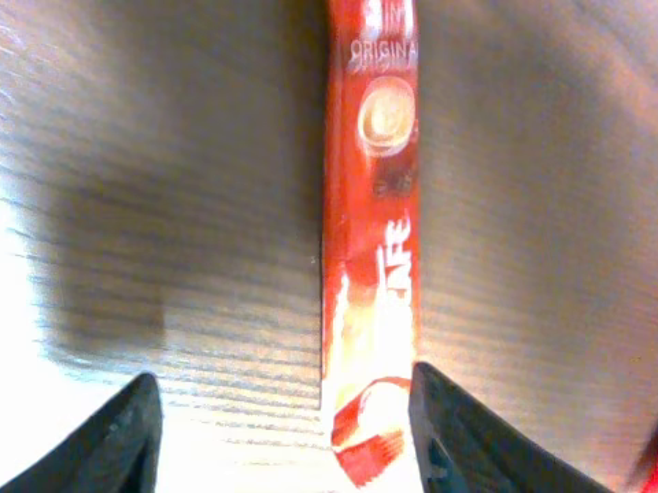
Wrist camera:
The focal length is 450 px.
What horizontal-and-vertical displacement aligns the gripper with the packet at (370, 162)? Tell me briefly. Slide 0.9 inches right and 1.8 inches up.
How far ahead of the fingertips, along the gripper's axis, is the packet at (370, 162)? Tell me briefly. Something like 1.3 inches.
